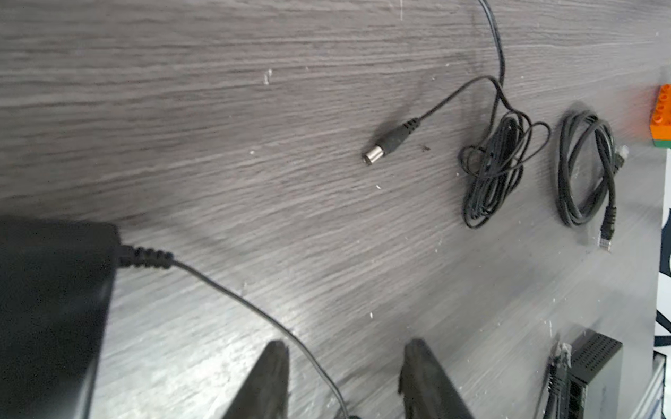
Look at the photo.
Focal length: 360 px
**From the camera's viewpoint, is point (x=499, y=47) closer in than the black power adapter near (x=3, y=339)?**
no

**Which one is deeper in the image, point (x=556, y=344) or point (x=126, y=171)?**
point (x=556, y=344)

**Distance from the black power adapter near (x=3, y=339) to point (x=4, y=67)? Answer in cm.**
6.5 cm

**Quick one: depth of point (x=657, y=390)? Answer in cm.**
64.9 cm

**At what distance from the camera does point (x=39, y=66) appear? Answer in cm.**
9.7 cm

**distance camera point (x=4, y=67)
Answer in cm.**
9.3 cm

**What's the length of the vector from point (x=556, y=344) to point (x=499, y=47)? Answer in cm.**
28.3 cm

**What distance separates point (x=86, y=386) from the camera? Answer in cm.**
10.0 cm

